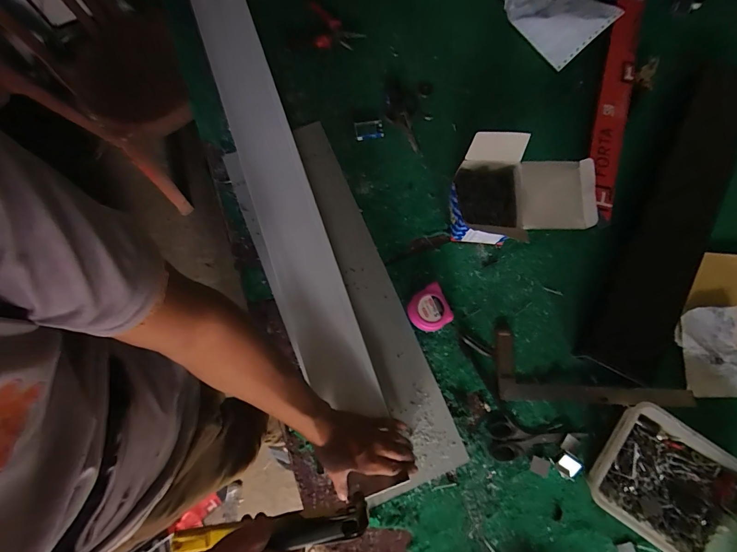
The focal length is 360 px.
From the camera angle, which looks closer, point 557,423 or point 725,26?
point 557,423

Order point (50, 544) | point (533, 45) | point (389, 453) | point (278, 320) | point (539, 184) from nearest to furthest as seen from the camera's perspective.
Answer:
point (50, 544) → point (389, 453) → point (539, 184) → point (278, 320) → point (533, 45)

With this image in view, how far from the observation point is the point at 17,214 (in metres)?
0.17

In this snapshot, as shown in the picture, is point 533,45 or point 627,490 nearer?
point 627,490

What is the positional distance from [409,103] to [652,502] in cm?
76.5

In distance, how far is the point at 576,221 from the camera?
55.1 cm

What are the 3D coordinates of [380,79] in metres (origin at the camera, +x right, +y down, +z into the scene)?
(0.023, -0.382, 0.700)

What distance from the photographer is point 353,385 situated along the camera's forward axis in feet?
1.93

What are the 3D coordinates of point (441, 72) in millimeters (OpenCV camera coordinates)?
(145, -404, 716)

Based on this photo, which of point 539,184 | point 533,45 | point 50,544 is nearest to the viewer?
point 50,544

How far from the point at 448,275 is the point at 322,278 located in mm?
223

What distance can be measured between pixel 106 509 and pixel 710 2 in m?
1.23

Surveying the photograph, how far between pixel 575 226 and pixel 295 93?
54.6 centimetres

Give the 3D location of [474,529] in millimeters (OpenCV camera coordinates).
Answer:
(164, 391, 557)

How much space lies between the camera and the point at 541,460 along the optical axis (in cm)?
57.3

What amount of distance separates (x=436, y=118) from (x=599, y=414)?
595mm

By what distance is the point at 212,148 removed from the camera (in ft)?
2.24

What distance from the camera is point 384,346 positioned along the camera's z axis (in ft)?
2.03

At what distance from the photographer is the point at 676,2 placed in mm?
687

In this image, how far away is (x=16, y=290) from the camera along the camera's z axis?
195 mm

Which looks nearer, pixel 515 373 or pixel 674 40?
pixel 515 373

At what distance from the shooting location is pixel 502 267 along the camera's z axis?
641 mm

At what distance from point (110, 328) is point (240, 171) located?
48.8 cm
